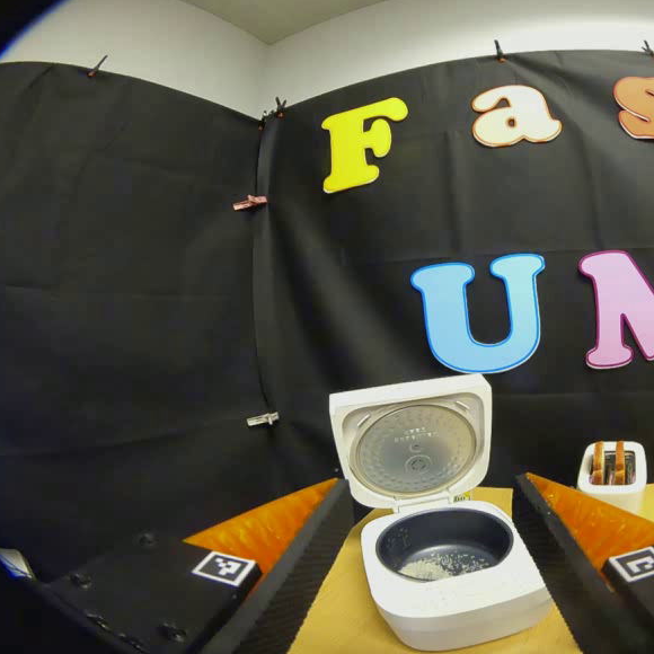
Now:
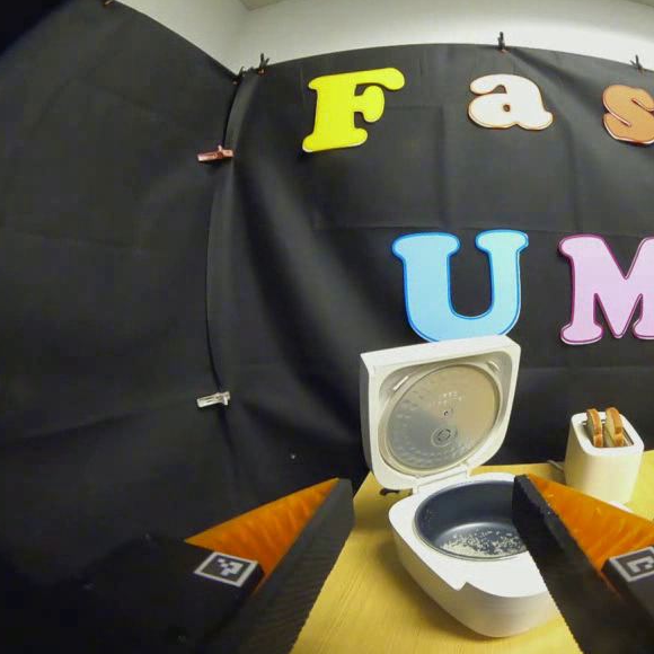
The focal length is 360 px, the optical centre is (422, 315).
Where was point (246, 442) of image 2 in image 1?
[293, 456]
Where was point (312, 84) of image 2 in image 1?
[325, 123]
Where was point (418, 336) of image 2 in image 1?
[440, 364]
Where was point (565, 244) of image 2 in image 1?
[585, 262]
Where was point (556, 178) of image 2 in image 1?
[571, 192]
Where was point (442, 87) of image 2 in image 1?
[445, 109]
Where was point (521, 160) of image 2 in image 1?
[532, 177]
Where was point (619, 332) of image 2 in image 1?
[652, 353]
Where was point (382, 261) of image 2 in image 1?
[404, 293]
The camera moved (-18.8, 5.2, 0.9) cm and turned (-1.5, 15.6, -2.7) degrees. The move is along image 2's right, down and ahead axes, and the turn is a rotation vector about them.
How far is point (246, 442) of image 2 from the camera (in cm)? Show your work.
Same point in image 1: (293, 456)
Lens distortion: too large to triangulate
Depth by eye: about 84.2 cm
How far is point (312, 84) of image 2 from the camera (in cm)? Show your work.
Same point in image 1: (325, 123)
Lens distortion: too large to triangulate
Depth by eye: about 81.5 cm
